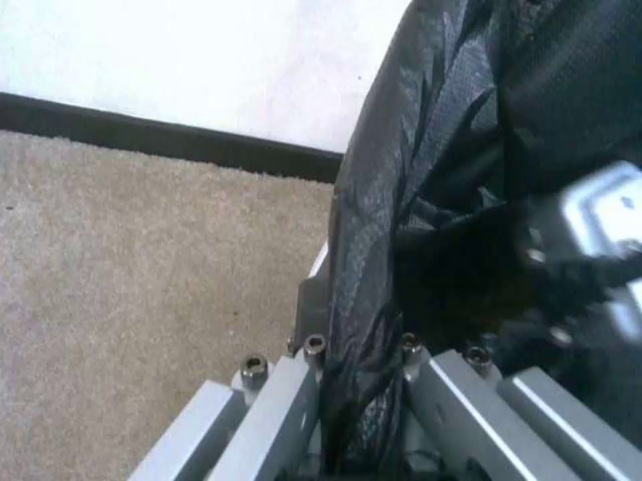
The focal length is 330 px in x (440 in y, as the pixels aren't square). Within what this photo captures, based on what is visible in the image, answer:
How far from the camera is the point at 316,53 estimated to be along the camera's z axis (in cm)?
43.2

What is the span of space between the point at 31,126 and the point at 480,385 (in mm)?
656

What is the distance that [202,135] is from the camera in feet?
1.69

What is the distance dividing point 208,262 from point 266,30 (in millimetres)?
255

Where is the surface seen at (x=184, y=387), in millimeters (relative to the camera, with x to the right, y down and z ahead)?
(-170, 136, 407)

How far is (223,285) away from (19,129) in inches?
14.53

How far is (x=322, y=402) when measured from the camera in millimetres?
100

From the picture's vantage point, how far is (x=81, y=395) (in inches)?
14.86

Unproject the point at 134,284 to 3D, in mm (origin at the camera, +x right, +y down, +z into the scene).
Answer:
(-256, 43, 446)

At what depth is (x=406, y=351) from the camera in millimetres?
103

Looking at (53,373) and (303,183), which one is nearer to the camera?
(53,373)

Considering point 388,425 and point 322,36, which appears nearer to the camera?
point 388,425

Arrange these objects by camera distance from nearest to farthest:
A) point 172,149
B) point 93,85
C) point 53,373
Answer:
point 53,373, point 93,85, point 172,149

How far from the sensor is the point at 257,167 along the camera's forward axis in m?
0.56

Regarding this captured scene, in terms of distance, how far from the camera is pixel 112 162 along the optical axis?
1.687 ft

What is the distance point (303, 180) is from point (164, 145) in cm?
23.4

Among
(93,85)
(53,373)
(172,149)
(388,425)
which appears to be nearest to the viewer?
(388,425)

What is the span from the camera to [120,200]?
491mm

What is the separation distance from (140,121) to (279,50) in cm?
23.6

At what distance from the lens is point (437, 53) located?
115mm

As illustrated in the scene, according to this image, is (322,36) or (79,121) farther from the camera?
(79,121)

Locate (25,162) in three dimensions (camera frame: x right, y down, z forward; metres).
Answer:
(-0.444, -0.092, 0.485)

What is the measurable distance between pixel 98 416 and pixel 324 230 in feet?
1.18
